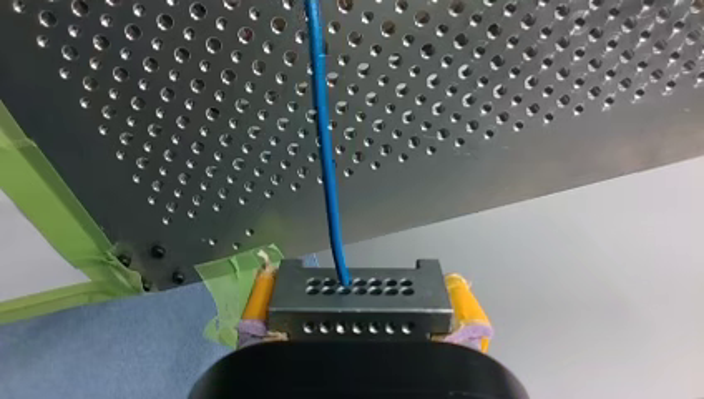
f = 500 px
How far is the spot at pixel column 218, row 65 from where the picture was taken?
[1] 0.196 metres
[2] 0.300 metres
2
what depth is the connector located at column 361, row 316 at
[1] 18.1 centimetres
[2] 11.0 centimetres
2
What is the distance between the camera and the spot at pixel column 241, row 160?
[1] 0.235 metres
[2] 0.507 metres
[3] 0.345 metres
3
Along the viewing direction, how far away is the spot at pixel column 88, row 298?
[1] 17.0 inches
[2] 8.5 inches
1
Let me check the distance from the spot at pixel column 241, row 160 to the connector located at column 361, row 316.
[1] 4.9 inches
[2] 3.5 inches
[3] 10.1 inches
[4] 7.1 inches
3
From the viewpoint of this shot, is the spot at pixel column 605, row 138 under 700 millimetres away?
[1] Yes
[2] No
1
